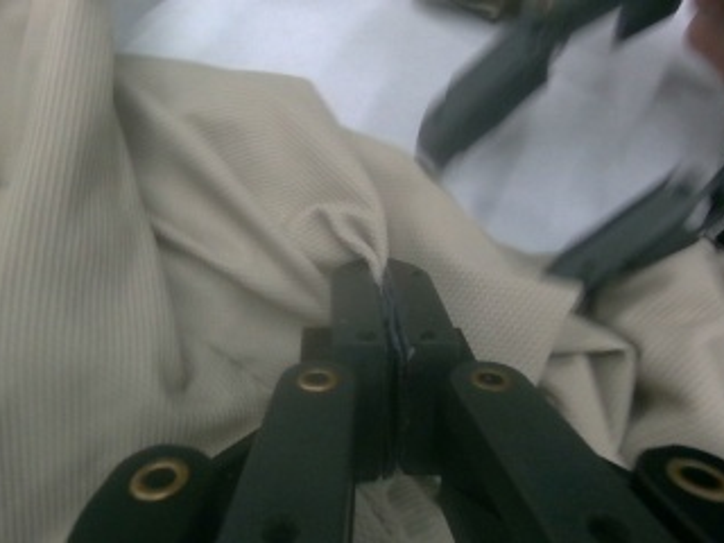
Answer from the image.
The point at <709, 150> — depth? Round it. 19 cm
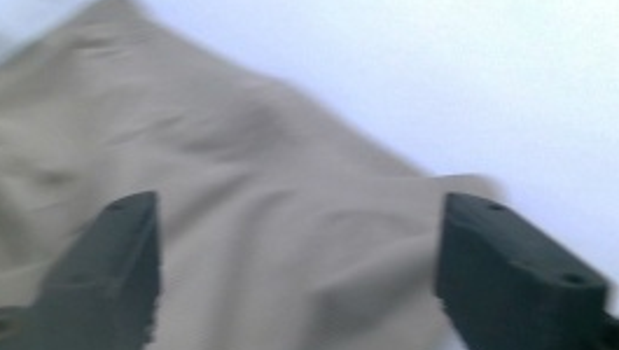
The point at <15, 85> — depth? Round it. 26 cm
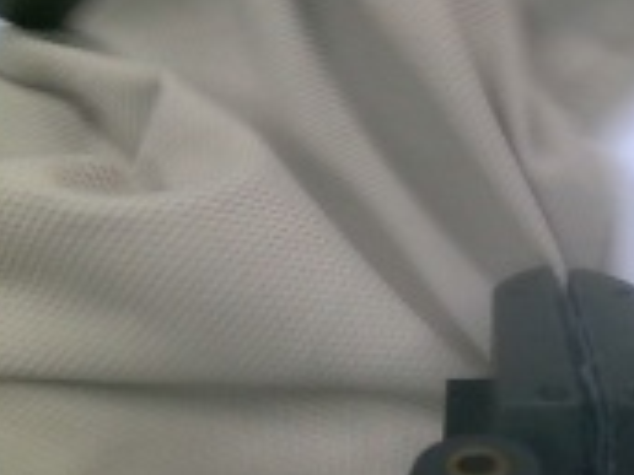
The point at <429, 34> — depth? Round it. 12 cm
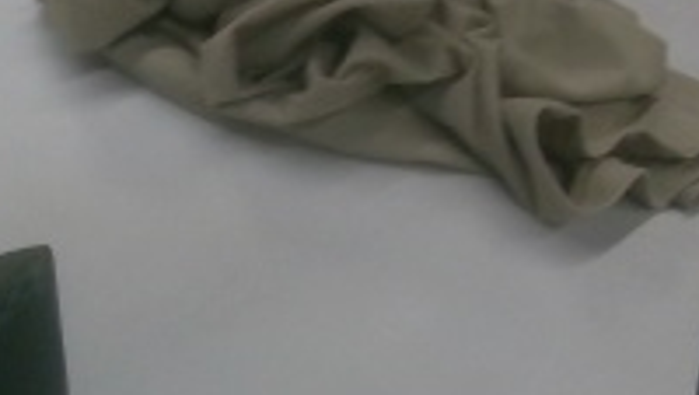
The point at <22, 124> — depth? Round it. 27 cm
